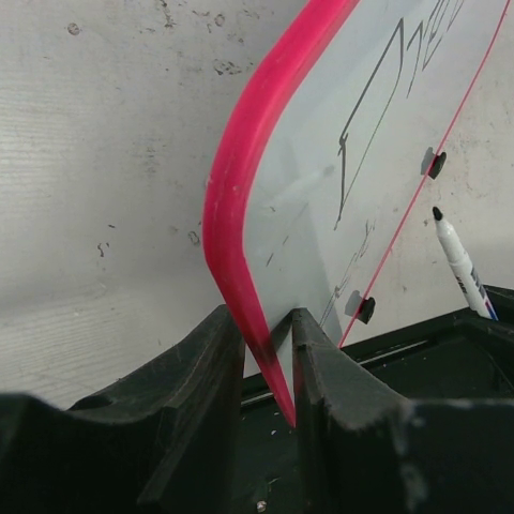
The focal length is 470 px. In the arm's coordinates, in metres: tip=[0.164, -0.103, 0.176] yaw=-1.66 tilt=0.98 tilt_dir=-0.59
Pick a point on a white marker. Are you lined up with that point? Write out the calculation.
White marker: at (457, 256)
Going straight down, the gripper lands at: (115, 274)
Gap right in the picture ≈ 0.109 m
Gap up in the picture ≈ 0.016 m
Picture right, in the arm's axes = (cos(yaw), sin(yaw)) = (cos(-1.66), sin(-1.66)) = (-0.089, -0.996)
Picture up, in the arm's axes = (-sin(yaw), cos(yaw)) = (0.996, -0.089)
Move = gap right * picture right + gap up * picture up = 0.109 * (-0.089, -0.996) + 0.016 * (0.996, -0.089) = (0.006, -0.110) m
Goal = tip + move = (0.164, -0.103) + (0.006, -0.110) = (0.170, -0.213) m
Length of the move = sqrt(0.006^2 + (-0.110)^2) = 0.110 m
Lined up (within 0.02 m)? 0.110 >= 0.02, so no
